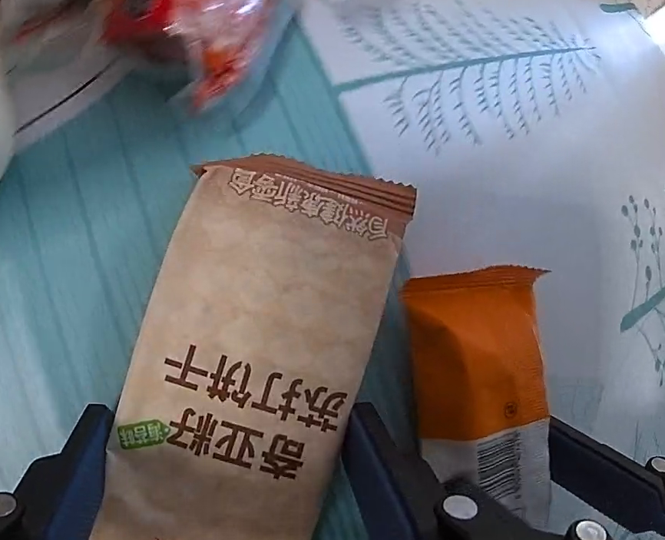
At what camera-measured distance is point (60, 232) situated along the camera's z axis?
11.1 centimetres

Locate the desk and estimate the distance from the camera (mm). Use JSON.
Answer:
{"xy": [495, 144], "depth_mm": 150}

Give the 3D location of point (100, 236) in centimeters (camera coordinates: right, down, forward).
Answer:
(-6.0, -0.9, 11.4)

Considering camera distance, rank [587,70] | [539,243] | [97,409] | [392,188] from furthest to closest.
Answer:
[587,70] > [539,243] > [392,188] > [97,409]

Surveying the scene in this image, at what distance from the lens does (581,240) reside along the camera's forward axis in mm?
155

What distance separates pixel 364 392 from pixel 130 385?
62mm

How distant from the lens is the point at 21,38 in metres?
0.114

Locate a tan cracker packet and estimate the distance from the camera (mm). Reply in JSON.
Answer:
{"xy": [265, 359], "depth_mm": 97}

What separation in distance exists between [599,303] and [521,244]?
0.042 meters

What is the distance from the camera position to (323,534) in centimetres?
11.7

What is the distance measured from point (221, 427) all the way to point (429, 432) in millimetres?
54

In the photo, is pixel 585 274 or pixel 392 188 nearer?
pixel 392 188

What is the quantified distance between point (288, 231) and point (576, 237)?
0.365ft

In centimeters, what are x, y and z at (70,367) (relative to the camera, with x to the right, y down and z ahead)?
(-6.7, 2.5, 10.7)

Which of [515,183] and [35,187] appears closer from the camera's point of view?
[35,187]

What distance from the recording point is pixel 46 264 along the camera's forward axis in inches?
4.27

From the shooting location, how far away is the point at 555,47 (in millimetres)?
170

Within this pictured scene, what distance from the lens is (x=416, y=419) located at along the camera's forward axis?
12.8 cm

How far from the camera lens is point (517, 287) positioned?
0.120 metres
